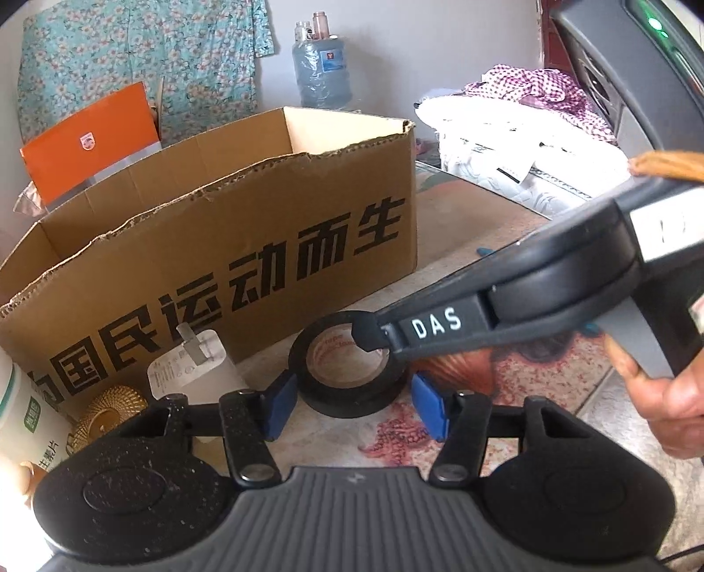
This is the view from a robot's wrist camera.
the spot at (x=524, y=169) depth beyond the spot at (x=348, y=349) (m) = 0.236
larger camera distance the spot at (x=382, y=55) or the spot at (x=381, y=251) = spot at (x=382, y=55)
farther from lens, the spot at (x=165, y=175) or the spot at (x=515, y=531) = spot at (x=165, y=175)
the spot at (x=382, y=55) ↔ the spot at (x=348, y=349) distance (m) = 1.946
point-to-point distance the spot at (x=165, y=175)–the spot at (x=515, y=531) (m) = 0.376
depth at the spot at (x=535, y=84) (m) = 0.397
